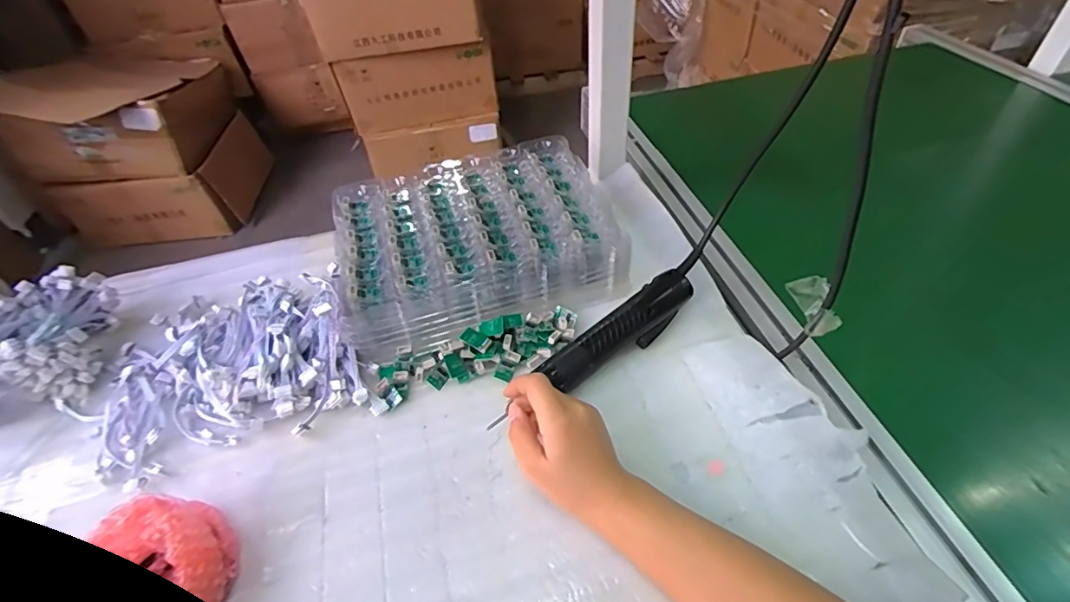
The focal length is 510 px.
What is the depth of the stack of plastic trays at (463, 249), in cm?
55.5
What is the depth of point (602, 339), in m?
0.451
